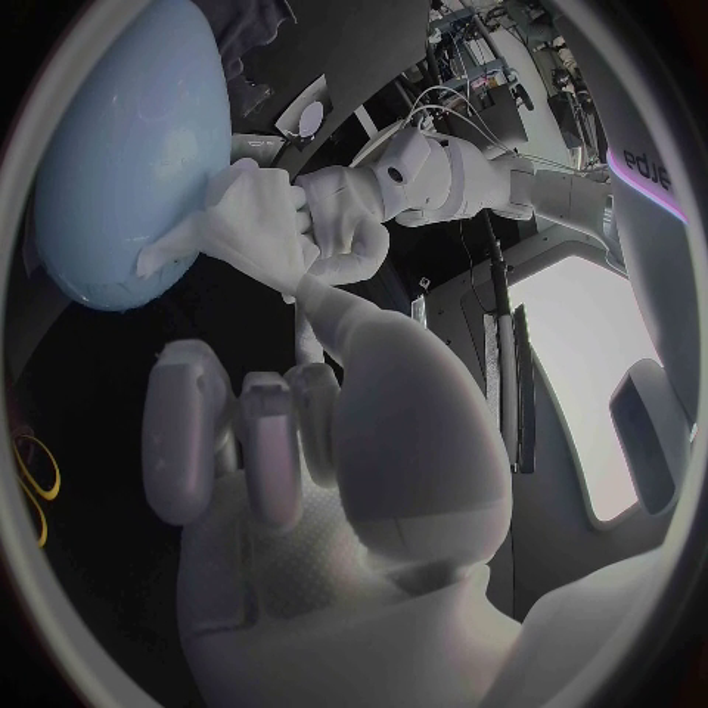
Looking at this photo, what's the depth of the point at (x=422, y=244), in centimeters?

243.4 centimeters

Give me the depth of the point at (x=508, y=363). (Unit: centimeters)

43.4 centimeters

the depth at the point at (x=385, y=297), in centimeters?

208.7 centimeters

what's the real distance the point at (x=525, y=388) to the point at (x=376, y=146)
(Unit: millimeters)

1367 millimeters

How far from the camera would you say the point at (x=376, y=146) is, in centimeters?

103.7 centimeters

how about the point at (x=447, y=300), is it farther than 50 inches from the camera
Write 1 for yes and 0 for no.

1

